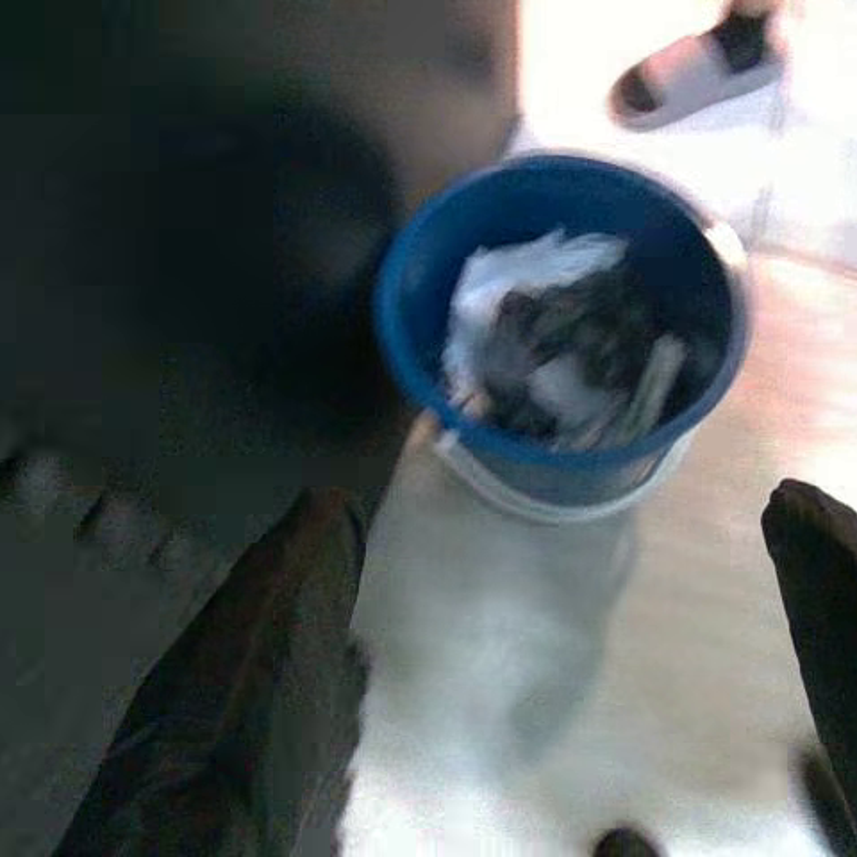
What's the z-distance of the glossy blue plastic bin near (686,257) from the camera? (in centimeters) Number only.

61.9

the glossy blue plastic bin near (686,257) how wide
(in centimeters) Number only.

26.8

